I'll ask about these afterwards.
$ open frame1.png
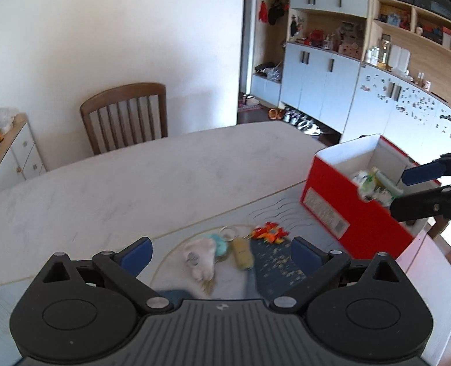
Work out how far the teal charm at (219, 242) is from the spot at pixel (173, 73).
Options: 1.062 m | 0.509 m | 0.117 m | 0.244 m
1.062 m
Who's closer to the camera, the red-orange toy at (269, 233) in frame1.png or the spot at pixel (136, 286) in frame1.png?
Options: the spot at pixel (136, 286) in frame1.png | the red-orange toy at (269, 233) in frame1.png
the spot at pixel (136, 286) in frame1.png
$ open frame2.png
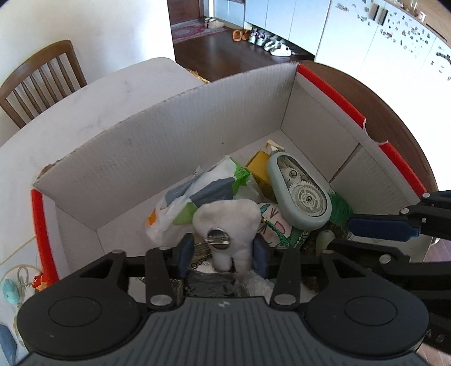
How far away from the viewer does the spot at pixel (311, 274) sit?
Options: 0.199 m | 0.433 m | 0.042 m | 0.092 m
0.092 m
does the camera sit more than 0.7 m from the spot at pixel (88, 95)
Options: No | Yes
No
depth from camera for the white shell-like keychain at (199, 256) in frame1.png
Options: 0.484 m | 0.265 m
0.265 m
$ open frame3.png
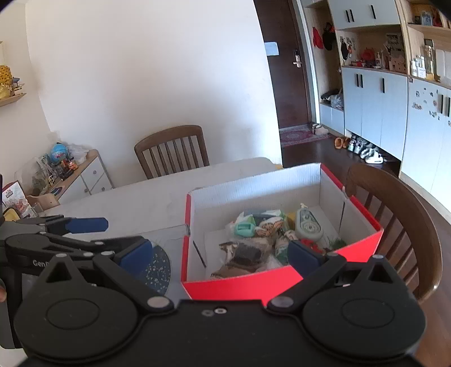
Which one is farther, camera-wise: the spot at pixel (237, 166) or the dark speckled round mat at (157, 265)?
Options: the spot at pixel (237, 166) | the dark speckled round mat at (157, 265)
the spot at pixel (237, 166)
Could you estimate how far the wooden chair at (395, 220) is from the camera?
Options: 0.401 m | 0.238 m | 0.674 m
0.401 m
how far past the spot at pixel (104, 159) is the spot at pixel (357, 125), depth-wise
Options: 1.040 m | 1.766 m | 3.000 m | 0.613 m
0.613 m
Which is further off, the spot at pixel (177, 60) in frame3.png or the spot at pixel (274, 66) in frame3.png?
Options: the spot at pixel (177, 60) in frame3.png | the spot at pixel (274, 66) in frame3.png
the spot at pixel (274, 66) in frame3.png
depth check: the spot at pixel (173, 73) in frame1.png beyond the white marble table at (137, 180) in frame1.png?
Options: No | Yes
Yes
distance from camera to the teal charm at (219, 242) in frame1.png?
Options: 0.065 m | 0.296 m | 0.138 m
0.296 m
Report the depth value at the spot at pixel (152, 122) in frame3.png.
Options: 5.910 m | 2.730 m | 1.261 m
1.261 m
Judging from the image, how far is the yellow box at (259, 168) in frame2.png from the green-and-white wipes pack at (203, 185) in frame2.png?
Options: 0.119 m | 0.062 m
0.062 m
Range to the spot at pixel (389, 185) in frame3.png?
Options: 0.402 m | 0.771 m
0.402 m
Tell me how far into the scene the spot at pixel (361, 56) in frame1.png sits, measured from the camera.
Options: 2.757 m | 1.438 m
1.438 m
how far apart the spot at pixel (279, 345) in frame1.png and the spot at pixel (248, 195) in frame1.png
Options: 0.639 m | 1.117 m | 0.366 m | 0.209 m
0.366 m
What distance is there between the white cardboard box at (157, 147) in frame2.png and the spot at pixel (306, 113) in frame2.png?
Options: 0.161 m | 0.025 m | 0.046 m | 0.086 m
0.161 m
